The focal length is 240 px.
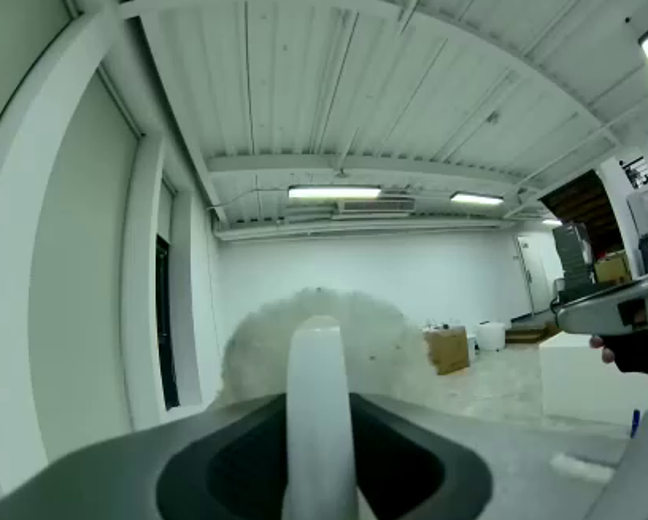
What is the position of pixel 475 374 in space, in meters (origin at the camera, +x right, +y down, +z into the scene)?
(2.035, 1.491, 2.707)

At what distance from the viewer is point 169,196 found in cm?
213.0

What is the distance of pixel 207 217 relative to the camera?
9.352ft

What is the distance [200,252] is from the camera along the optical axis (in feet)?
8.077

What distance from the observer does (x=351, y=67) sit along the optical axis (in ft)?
5.286

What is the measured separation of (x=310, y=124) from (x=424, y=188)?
6.964ft

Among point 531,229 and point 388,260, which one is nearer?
point 388,260

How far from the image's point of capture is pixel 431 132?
2.385 meters

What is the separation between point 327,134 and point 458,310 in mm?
3723

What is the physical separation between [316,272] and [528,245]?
213.82 inches

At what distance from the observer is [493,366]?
2839 millimetres

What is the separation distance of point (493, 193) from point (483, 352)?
2.827 metres

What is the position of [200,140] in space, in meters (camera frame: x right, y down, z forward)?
(-1.166, -1.163, 2.046)

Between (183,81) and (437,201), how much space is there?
3831mm

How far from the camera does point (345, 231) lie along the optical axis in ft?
13.009

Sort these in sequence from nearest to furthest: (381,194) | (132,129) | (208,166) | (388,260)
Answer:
1. (132,129)
2. (208,166)
3. (381,194)
4. (388,260)

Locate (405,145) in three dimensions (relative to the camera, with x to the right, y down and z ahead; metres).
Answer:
(0.932, -1.313, 2.568)

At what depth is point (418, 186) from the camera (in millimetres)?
3421

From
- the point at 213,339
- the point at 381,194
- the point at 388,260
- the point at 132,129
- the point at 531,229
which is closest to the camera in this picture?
the point at 132,129

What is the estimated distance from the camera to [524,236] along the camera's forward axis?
509.8 centimetres

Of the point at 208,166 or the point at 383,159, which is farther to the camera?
the point at 383,159

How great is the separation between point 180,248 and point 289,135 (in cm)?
153.0
